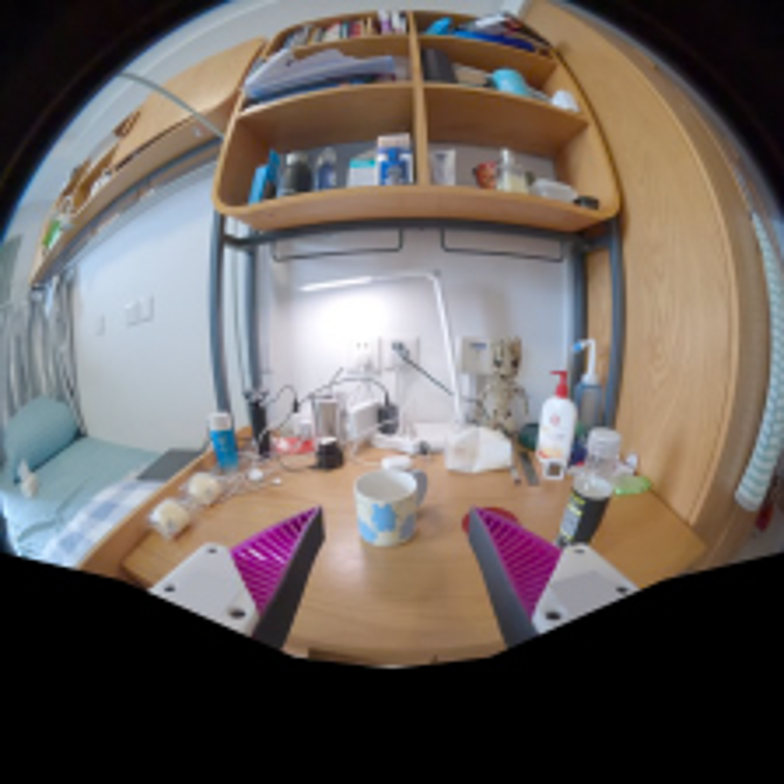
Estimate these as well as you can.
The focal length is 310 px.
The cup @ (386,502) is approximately 7.6 cm in width.
